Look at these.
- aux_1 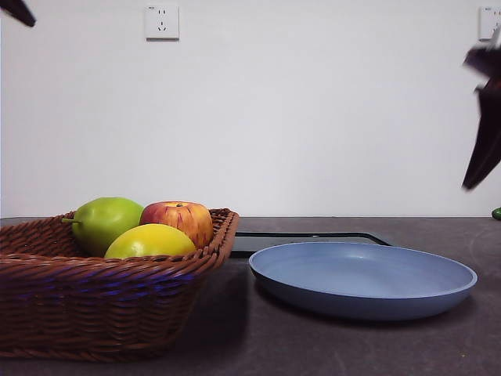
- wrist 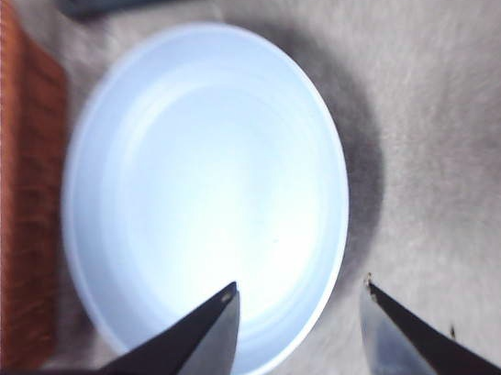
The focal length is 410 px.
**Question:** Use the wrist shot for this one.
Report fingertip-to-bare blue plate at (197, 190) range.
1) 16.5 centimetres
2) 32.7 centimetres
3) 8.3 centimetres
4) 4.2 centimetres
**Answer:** 1)

